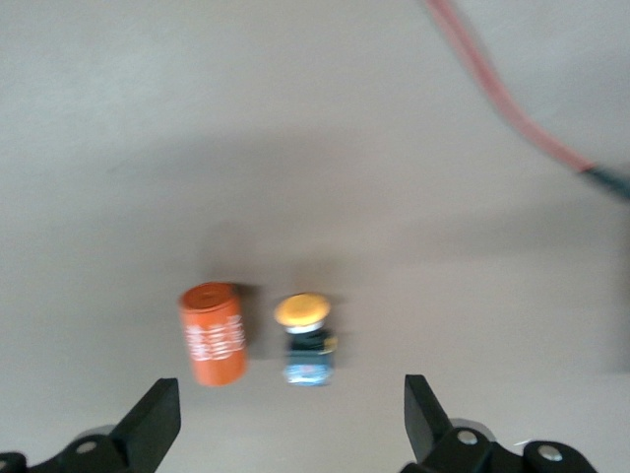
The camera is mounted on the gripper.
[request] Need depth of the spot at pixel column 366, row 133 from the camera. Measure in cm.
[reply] 27.2 cm.
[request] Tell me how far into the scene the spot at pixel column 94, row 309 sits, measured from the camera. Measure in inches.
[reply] 14.3 in.
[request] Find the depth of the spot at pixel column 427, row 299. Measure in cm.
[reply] 31.9 cm.
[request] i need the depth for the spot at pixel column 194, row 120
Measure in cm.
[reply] 28.2 cm.
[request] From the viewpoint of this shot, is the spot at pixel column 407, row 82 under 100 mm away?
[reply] No.
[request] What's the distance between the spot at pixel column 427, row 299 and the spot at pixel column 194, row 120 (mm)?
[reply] 232 mm.
